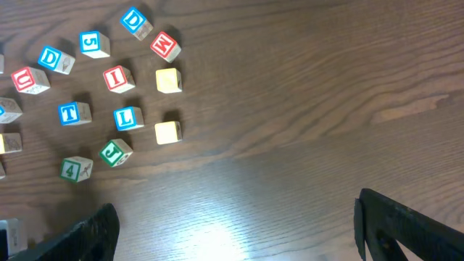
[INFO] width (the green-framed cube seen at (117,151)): 39 mm
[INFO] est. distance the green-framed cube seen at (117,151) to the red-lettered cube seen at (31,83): 169 mm
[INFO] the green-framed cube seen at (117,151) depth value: 351 mm
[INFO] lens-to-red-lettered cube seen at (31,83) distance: 354 mm
